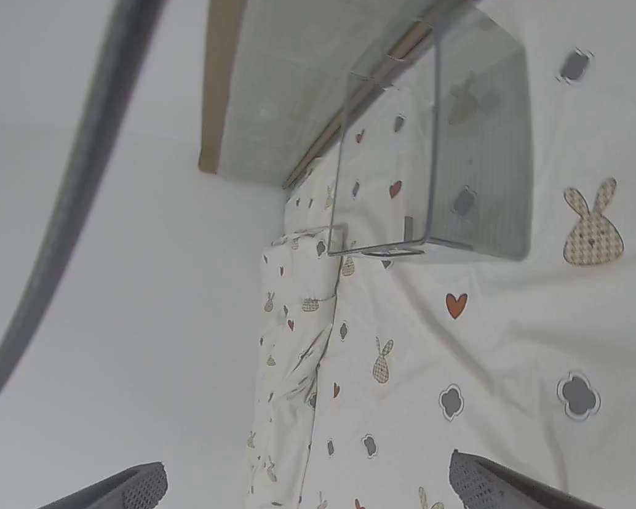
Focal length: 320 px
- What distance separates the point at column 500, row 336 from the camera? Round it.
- 32 centimeters
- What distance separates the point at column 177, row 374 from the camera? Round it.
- 121 centimeters
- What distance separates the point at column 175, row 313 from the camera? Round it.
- 125 centimeters
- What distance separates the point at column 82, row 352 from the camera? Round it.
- 110 centimeters
